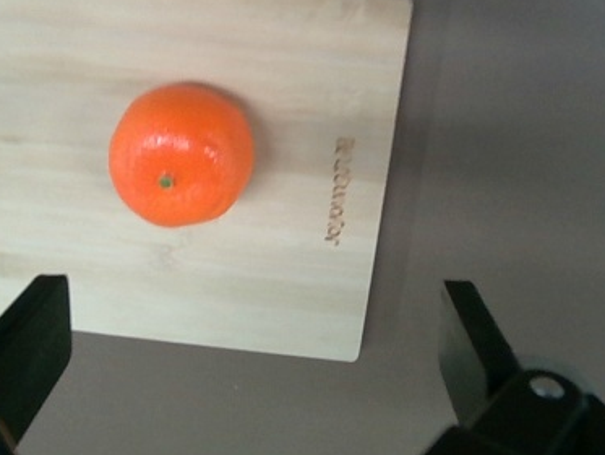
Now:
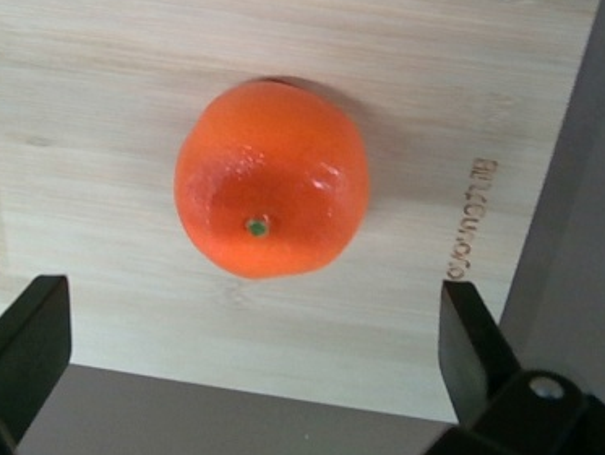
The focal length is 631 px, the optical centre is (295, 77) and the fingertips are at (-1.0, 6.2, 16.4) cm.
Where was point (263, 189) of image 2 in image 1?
[168, 155]
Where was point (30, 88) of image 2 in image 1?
[5, 98]
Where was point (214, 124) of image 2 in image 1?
[135, 112]
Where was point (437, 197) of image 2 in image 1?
[312, 170]
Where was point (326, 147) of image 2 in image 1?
[214, 124]
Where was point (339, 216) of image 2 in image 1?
[224, 174]
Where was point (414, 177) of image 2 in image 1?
[294, 155]
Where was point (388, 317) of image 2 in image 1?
[286, 271]
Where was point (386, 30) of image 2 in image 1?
[262, 44]
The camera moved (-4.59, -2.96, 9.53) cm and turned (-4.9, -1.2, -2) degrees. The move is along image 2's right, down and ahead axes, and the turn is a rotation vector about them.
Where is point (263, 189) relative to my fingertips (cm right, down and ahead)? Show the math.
In image 1: (168, 155)
Lens distortion: small
Corrected for the turn = (168, 155) rotated by (4.9, 1.2, 2) degrees = (181, 96)
Disparity in y = 96 − 189 = -93 px
Pixels from centre = 96 − 77 = 19 px
Depth = (focal length × move down − pixels from centre × move ahead) ÷ disparity = (631 × (-2.96) − 19 × 9.53) ÷ (-93) = (-1867.76 − 181.07) ÷ (-93) = -2048.83 ÷ (-93) = 22.0 cm
Right of the camera = (x − centre x) × depth ÷ focal length = (263 − 295) × 22.0 ÷ 631 = -1.1 cm
Down from the camera = (y − centre y) × depth ÷ focal length = (189 − 77) × 22.0 ÷ 631 = 3.9 cm
From the fingertips = (right, down, depth) − fingertips = (-1.1, 3.9, 22.0) − (-1.0, 6.2, 16.4) = (-0.1, -2.3, 5.6) cm
Is that point where the fingertips would close? no
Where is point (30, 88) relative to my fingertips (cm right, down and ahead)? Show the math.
In image 1: (5, 98)
Lens distortion: small
Corrected for the turn = (5, 98) rotated by (4.9, 1.2, 2) degrees = (21, 34)
Disparity in y = 34 − 88 = -54 px
Pixels from centre = 34 − 77 = -43 px
Depth = (focal length × move down − pixels from centre × move ahead) ÷ disparity = (631 × (-2.96) − (-43) × 9.53) ÷ (-54) = (-1867.76 − (-409.79)) ÷ (-54) = -1457.97 ÷ (-54) = 27.0 cm
Right of the camera = (x − centre x) × depth ÷ focal length = (30 − 295) × 27.0 ÷ 631 = -11.3 cm
Down from the camera = (y − centre y) × depth ÷ focal length = (88 − 77) × 27.0 ÷ 631 = 0.5 cm
From the fingertips = (right, down, depth) − fingertips = (-11.3, 0.5, 27.0) − (-1.0, 6.2, 16.4) = (-10.3, -5.7, 10.6) cm
Is that point where the fingertips would close? no
